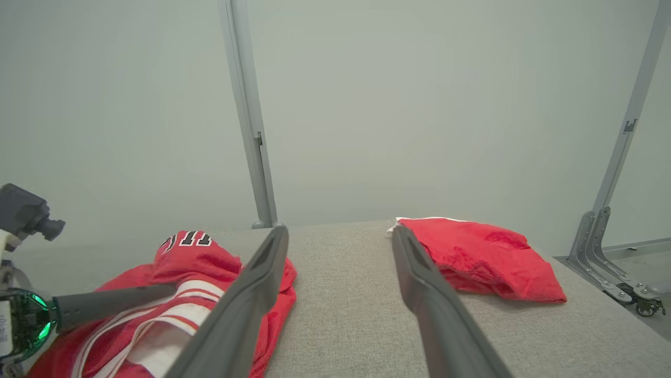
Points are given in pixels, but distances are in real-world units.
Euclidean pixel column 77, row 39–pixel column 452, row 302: 91.9 cm
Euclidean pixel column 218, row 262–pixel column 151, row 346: 8.6 cm
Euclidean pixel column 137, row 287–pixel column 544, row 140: 94.0 cm
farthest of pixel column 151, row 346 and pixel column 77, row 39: pixel column 77, row 39
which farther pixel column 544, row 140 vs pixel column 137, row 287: pixel column 544, row 140
